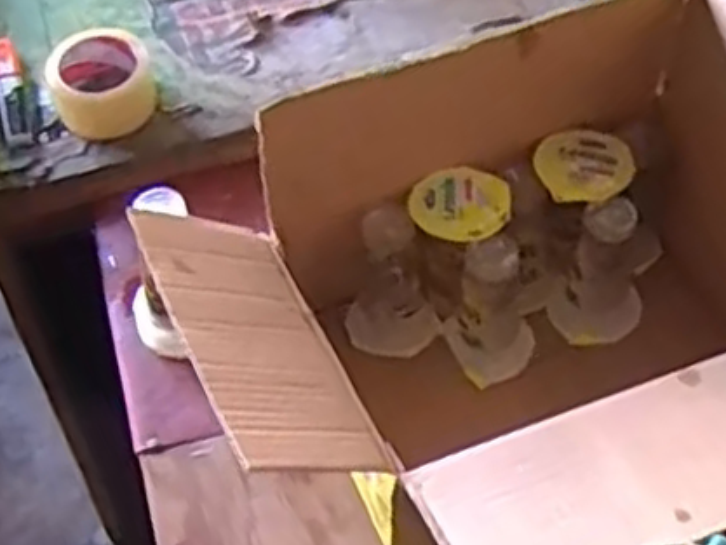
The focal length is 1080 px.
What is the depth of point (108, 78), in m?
0.990
